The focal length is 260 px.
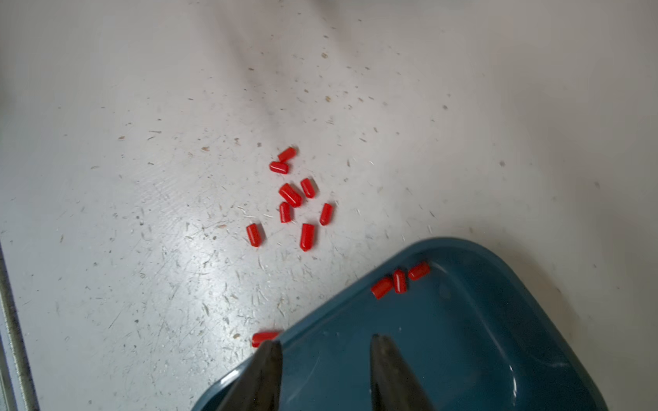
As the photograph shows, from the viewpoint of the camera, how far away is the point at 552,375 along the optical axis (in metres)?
0.188

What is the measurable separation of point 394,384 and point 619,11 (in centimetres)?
39.9

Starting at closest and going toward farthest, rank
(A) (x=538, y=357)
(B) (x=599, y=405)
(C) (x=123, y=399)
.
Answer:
(B) (x=599, y=405) < (A) (x=538, y=357) < (C) (x=123, y=399)

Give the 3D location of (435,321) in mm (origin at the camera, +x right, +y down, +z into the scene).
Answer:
(90, 92, 226)

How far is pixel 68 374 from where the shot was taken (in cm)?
22.8

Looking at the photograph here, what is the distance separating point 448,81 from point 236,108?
0.211 metres

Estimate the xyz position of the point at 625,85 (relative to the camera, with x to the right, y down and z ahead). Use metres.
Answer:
(0.277, -0.105, 0.258)

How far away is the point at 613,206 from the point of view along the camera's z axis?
0.241 metres

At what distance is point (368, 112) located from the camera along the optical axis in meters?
0.258

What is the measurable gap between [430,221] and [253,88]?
21.0 centimetres

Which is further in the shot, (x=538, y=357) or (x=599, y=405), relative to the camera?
(x=538, y=357)

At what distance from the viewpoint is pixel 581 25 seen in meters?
0.268

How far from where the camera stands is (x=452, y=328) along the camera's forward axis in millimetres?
225

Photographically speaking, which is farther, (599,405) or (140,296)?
(140,296)

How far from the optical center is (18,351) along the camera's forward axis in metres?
0.231

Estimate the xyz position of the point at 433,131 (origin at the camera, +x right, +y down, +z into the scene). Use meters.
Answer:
(0.099, -0.066, 0.254)

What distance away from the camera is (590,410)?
16.7 cm

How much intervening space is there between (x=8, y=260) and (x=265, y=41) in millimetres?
329

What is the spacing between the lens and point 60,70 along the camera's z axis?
27.3cm

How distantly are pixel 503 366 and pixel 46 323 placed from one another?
0.410 metres

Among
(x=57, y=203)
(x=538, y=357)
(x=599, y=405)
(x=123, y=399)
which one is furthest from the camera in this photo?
(x=57, y=203)

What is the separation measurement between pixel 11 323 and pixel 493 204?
464 millimetres
